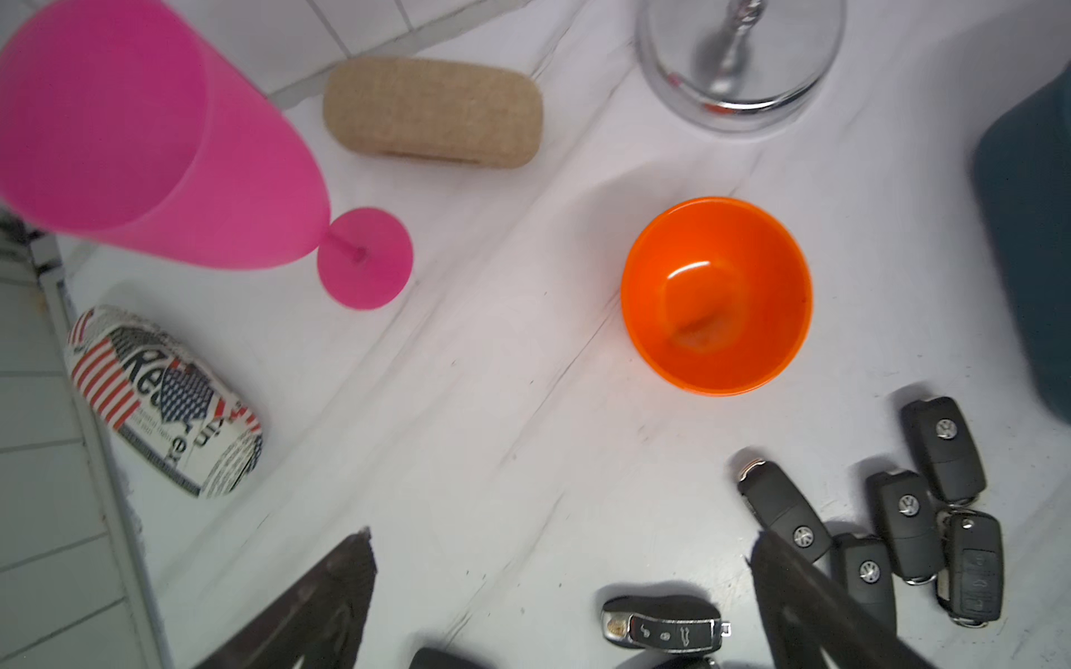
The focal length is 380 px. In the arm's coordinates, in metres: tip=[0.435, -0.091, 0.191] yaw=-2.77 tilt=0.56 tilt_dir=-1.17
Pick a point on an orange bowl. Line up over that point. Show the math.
Orange bowl: at (716, 295)
Going straight down, the gripper lands at: (555, 434)
Gap right in the image ≈ 0.112 m
Gap up in the image ≈ 0.090 m
Image right, in the arm's axes = (cos(yaw), sin(yaw)) = (cos(-2.77), sin(-2.77)) = (-0.932, -0.363)
Image up, in the arm's axes = (-sin(yaw), cos(yaw)) = (0.363, -0.932)
Move = gap right × image right + gap up × image up = 0.112 × (-0.932, -0.363) + 0.090 × (0.363, -0.932) = (-0.072, -0.125) m
New position = tip + move = (0.435, -0.091) + (-0.072, -0.125) = (0.363, -0.216) m
Length of the move = √((-0.072)² + (-0.125)²) = 0.144 m
Lined up already (within 0.02 m)? 0.144 ≥ 0.02, so no
